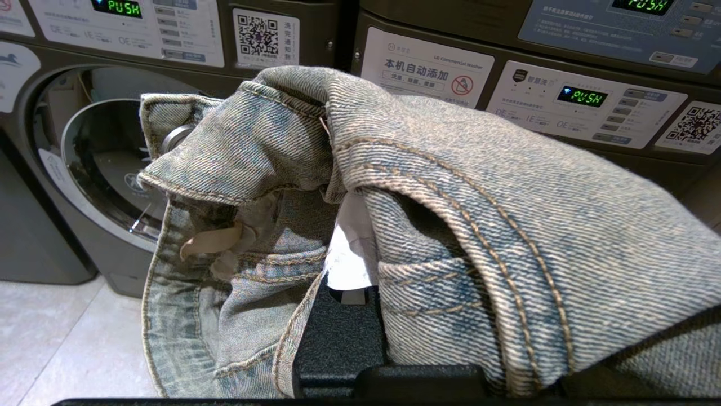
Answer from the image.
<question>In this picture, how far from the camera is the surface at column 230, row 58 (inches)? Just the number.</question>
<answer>23.3</answer>
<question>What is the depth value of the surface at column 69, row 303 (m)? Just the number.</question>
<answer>1.160</answer>
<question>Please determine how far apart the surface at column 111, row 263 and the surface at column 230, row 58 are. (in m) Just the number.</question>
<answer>0.798</answer>
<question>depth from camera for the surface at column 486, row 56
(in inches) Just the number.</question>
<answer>20.8</answer>
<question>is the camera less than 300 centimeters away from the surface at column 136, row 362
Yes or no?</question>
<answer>Yes</answer>
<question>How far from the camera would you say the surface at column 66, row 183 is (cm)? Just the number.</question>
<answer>81.4</answer>
